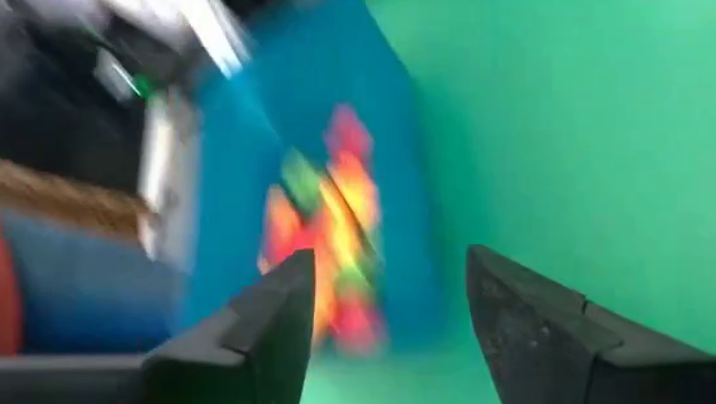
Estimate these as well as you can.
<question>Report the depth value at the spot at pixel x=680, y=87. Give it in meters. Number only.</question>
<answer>0.176</answer>
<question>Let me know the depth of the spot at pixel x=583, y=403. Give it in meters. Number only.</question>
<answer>0.063</answer>
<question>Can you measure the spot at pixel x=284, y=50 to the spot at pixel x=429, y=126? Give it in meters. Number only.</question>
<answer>0.099</answer>
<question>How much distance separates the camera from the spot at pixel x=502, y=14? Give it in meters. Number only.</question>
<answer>0.238</answer>
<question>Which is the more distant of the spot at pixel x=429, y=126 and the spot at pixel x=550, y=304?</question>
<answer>spot at pixel x=429, y=126</answer>
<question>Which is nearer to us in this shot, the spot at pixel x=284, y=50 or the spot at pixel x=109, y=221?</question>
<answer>spot at pixel x=284, y=50</answer>
